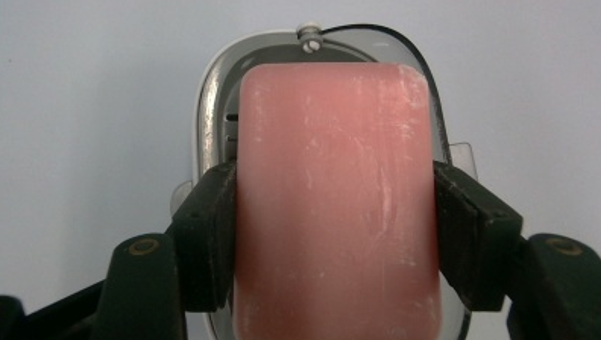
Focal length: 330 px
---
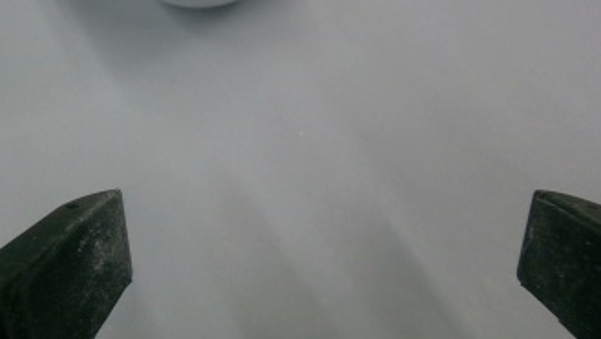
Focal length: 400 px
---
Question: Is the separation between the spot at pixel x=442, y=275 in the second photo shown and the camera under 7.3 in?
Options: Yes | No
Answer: Yes

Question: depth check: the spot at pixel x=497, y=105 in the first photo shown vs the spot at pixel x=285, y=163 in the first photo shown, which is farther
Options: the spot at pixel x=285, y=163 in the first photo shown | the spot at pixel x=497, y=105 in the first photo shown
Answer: the spot at pixel x=497, y=105 in the first photo shown

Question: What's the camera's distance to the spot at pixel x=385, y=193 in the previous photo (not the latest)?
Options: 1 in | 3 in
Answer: 3 in

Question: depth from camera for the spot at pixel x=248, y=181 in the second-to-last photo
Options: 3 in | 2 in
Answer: 3 in

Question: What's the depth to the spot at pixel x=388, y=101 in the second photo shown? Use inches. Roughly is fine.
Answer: 6 in

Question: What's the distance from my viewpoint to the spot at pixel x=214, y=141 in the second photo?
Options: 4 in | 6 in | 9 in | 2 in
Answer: 6 in

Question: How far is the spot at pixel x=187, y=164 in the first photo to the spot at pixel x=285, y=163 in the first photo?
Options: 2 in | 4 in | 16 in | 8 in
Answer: 4 in

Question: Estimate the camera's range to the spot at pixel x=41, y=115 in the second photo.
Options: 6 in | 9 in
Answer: 6 in

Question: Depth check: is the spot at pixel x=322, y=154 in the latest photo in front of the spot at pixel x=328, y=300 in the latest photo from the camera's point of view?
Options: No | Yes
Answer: No

